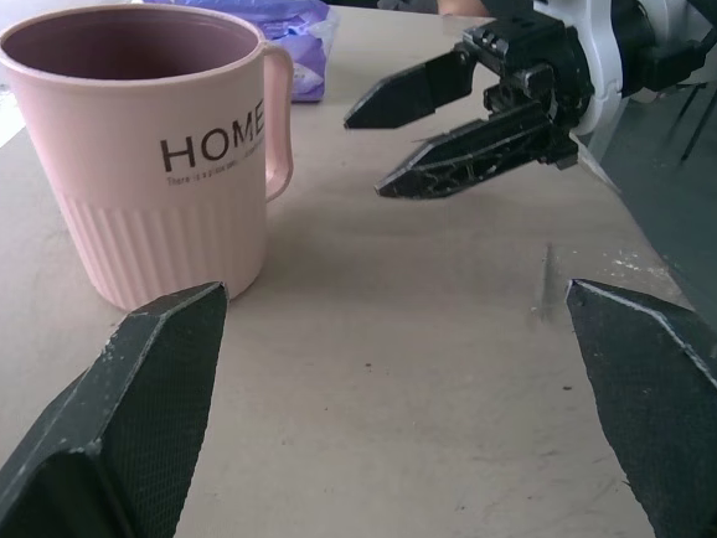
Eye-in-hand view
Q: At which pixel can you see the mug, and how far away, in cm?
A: x=154, y=156, 14.5 cm
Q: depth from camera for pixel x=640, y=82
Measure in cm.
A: Maybe 20.9 cm.
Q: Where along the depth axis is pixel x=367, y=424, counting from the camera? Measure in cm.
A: Roughly 16.4 cm from the viewpoint.
